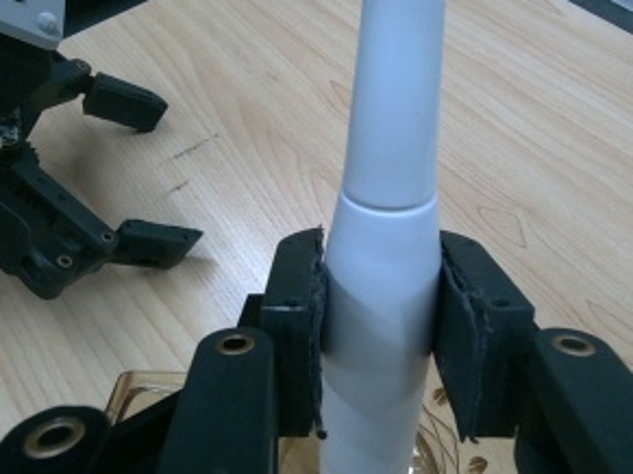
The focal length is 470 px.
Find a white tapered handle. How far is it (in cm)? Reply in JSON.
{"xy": [386, 218], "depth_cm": 8.1}
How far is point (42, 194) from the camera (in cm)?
18.4
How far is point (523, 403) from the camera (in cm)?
7.5
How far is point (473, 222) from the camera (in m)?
0.244
